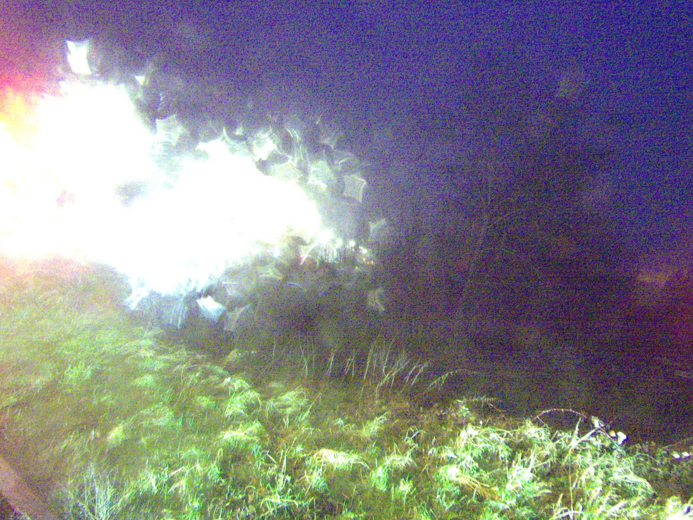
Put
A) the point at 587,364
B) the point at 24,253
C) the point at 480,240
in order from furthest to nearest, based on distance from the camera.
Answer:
the point at 587,364, the point at 480,240, the point at 24,253

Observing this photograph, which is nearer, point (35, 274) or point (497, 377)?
point (35, 274)

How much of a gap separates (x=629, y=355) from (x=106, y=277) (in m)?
40.3

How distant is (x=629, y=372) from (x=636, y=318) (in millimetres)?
50092

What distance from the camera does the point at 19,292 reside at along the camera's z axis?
822 centimetres

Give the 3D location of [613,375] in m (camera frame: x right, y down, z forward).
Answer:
(15.37, 6.38, 23.92)

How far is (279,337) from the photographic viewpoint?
24.0 meters

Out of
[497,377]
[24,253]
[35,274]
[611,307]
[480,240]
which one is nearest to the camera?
[35,274]

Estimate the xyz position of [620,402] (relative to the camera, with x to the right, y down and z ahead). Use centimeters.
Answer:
(1345, 673, 2040)

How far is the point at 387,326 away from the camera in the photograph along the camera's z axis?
25.6 metres

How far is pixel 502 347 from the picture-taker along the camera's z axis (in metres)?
26.0

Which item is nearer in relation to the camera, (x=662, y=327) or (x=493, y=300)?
(x=493, y=300)

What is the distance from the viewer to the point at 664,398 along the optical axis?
2193cm

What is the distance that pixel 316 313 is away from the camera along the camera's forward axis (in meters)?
33.6

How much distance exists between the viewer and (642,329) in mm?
66068

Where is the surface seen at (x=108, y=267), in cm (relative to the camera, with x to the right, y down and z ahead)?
(-1066, 33, 1958)

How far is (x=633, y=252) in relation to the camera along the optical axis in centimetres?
2916

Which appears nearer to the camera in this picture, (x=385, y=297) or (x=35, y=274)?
(x=35, y=274)

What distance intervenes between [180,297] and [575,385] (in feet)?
65.8

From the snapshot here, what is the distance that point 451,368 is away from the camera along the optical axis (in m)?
21.2

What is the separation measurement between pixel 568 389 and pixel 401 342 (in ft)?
30.8

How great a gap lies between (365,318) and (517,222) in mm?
12369

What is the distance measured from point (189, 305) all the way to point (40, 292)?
1276 centimetres
